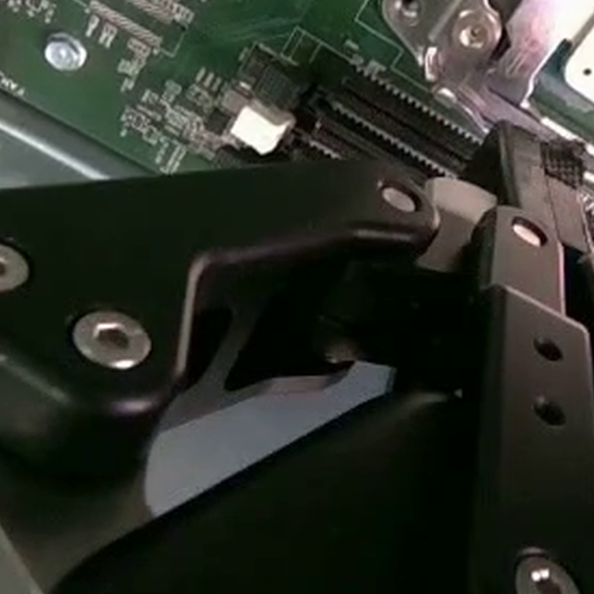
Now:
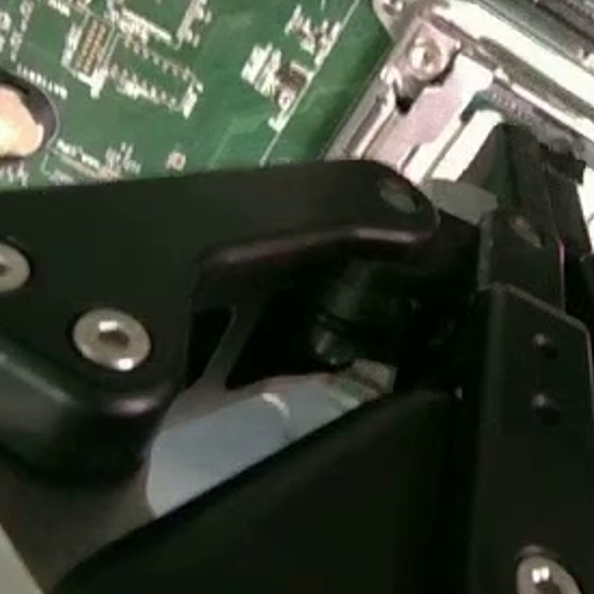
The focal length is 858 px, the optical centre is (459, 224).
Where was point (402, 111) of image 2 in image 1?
out of view
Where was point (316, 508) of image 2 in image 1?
on the gripper
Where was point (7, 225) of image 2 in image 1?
on the gripper
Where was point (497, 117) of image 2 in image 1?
out of view
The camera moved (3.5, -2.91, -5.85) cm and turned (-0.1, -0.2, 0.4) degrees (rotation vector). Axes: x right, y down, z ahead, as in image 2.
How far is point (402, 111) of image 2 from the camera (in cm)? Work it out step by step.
In image 1: out of view, so can't triangulate
Estimated depth ≈ 20.1 cm
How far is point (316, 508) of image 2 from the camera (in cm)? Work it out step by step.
In image 1: it moves with the camera, so can't triangulate
Estimated depth ≈ 7.0 cm
